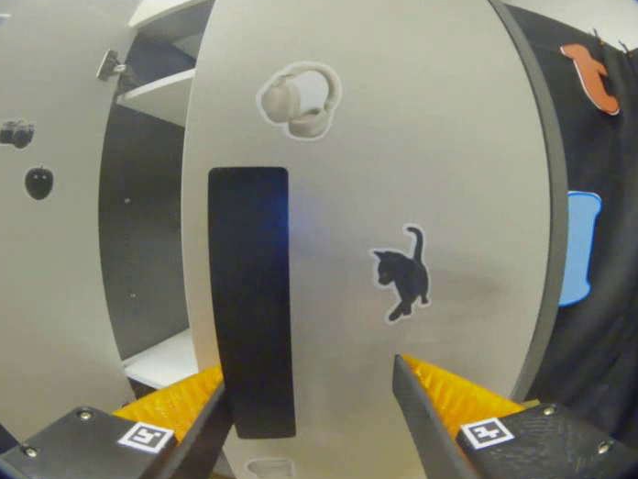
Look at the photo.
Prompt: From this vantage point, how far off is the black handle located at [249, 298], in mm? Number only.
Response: 111

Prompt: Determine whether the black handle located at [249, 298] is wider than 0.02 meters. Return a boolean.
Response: true

